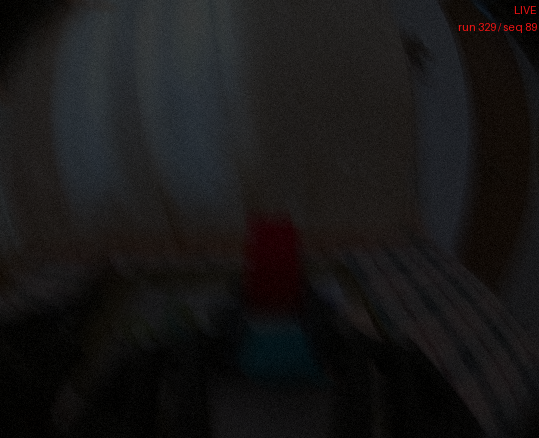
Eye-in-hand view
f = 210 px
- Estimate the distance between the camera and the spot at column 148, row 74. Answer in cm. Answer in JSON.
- {"answer_cm": 22.4}
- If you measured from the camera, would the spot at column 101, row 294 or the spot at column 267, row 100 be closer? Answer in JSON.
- {"answer": "spot at column 101, row 294"}
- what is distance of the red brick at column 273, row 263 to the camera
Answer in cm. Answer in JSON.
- {"answer_cm": 11.8}
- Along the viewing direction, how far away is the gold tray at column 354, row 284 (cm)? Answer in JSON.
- {"answer_cm": 21.2}
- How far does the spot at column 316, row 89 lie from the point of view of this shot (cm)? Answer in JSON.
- {"answer_cm": 24.8}
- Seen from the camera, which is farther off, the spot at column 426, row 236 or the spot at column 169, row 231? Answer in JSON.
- {"answer": "spot at column 426, row 236"}
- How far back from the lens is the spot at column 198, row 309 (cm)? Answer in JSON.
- {"answer_cm": 23.1}
